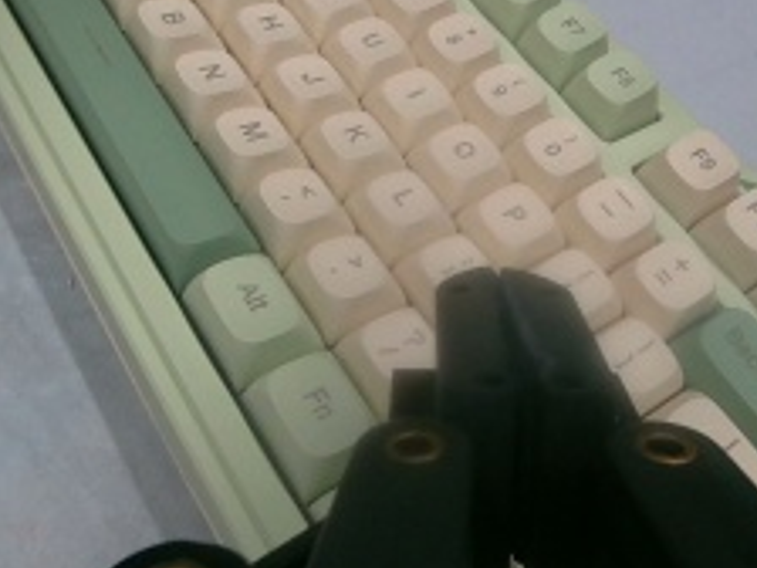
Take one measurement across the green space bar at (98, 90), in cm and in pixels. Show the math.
Physical size ≈ 1.7 cm
Opposite edges: (71, 108), (140, 65)
Size in the image = √((140 − 71)² + (108 − 65)²) = 81 px
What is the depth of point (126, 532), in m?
0.13
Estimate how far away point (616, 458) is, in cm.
7.1
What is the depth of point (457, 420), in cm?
7.9
